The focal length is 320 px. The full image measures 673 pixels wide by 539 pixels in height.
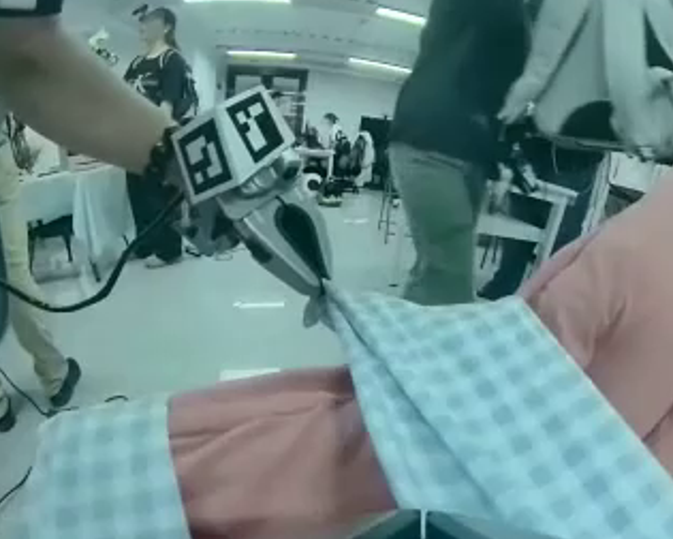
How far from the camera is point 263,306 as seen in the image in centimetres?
170.7

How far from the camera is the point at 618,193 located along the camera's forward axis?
2029 millimetres

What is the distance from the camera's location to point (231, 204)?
0.997 feet

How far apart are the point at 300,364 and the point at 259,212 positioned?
3.318 feet

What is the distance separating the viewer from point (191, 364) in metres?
1.233

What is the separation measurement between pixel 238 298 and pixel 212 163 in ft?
5.255

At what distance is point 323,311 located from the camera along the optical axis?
1.068 feet

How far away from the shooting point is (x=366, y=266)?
2.358m

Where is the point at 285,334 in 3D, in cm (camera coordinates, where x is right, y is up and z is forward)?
(-23.4, -28.2, 145.2)

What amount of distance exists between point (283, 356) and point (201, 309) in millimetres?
634

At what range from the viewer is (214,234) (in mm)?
338

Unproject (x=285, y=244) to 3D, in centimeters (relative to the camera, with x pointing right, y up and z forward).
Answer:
(-4.9, 2.4, 32.2)

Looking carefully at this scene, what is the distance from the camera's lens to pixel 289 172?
32.6 cm
